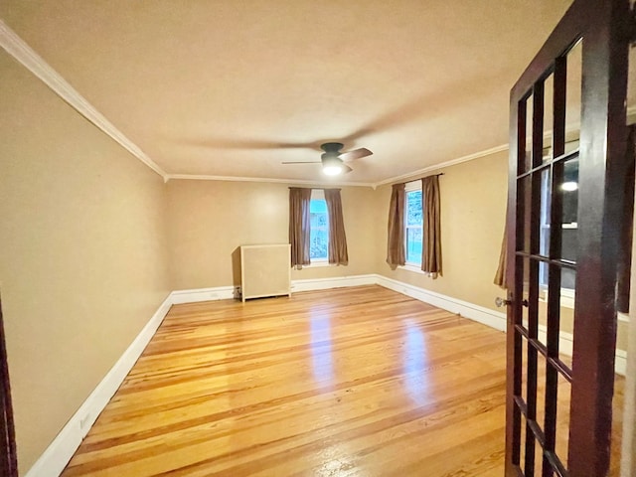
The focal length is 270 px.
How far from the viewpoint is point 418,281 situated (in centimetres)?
469

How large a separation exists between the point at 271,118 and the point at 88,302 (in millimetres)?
1885

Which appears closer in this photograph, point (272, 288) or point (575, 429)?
point (575, 429)

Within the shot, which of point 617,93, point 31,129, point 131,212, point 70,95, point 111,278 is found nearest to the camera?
point 617,93

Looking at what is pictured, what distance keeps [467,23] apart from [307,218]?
4.17 meters

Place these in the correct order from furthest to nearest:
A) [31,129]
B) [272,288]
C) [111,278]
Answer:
[272,288] → [111,278] → [31,129]

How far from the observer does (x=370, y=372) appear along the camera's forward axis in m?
2.40

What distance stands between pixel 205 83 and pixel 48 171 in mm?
999

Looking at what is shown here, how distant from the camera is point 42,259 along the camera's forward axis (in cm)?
139

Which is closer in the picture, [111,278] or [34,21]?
[34,21]

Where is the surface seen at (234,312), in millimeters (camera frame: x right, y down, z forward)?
(-1302, 1148, 4113)

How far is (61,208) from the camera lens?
156 centimetres

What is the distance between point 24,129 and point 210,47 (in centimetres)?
100

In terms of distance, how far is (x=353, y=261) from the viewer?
574 centimetres

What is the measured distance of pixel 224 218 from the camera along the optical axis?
15.8 feet

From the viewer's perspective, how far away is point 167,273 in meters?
4.24

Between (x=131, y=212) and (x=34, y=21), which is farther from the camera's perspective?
(x=131, y=212)

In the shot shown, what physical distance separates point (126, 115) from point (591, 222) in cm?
275

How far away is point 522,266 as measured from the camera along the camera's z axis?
4.14 feet

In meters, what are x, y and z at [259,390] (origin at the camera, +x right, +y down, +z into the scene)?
(-0.48, 1.24, 2.17)

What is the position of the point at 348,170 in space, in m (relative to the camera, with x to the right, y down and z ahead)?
(0.36, -0.82, 3.19)

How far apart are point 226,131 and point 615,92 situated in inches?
97.9

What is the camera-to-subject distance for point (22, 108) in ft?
4.27
